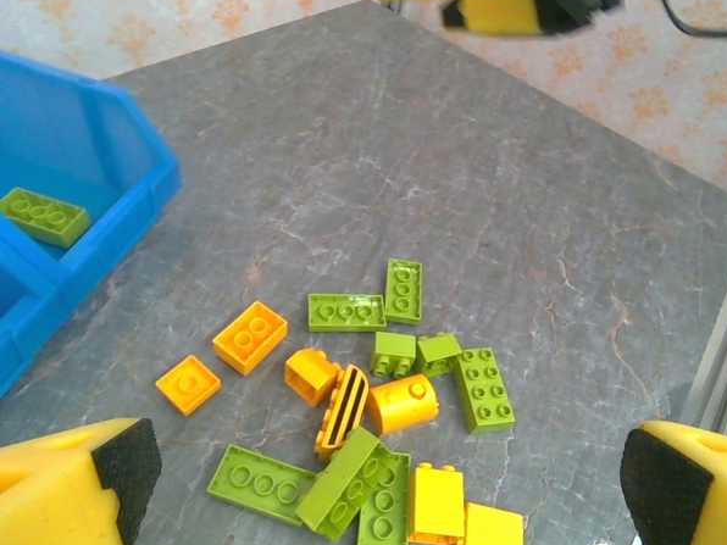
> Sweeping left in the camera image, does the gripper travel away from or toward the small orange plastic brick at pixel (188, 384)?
toward
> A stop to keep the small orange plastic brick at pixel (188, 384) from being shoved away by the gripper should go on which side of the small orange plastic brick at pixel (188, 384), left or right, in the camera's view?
left
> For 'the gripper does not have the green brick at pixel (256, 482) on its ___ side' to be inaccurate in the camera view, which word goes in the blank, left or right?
left
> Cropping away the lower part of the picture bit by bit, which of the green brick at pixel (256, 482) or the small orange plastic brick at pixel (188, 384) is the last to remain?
the small orange plastic brick
